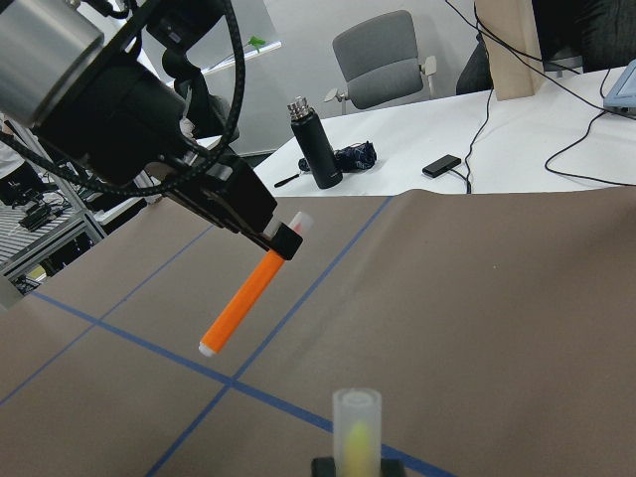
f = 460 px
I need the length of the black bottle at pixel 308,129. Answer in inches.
8.9 inches

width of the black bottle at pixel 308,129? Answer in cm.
6.8 centimeters

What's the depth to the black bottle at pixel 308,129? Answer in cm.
108.7 centimeters

